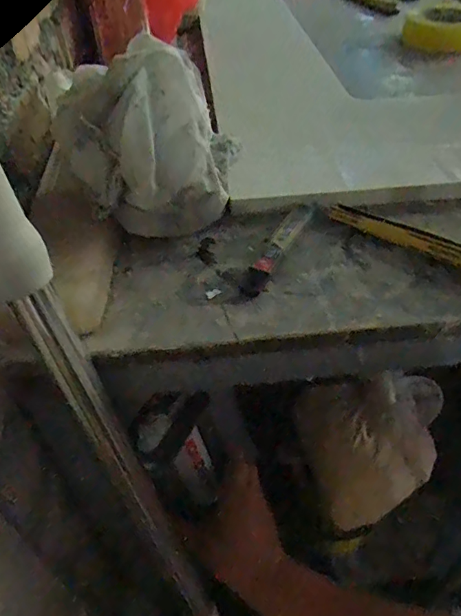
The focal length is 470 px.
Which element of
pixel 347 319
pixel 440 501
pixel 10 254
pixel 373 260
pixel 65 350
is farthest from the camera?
pixel 440 501

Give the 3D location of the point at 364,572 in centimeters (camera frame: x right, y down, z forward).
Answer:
(21.4, 42.2, 74.7)

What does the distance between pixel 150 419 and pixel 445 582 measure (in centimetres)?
57.3

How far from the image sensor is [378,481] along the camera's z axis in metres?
0.565

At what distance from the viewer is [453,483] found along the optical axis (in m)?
0.653

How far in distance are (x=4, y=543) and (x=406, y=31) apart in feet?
2.372

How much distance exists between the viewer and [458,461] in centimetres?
63.3

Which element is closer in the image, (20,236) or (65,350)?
(20,236)

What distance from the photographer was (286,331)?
0.282 meters

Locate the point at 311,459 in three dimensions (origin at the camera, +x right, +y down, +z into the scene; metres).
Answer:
(0.105, 0.196, 0.606)

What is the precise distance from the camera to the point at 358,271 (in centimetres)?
31.9

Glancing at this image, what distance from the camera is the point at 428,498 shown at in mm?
681

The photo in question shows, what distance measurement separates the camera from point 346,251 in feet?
1.101

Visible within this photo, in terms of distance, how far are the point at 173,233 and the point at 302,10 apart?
67.0 centimetres

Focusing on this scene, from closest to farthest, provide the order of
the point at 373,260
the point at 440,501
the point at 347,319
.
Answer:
the point at 347,319 < the point at 373,260 < the point at 440,501

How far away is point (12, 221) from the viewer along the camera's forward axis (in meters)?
0.219

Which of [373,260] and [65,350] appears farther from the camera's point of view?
[373,260]

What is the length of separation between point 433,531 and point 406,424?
258 mm

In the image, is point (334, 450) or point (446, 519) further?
point (446, 519)

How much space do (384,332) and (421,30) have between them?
0.506m

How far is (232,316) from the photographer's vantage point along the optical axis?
0.292 meters

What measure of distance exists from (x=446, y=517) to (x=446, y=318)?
20.47 inches

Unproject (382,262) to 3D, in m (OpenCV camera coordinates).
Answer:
(0.105, -0.031, 0.322)
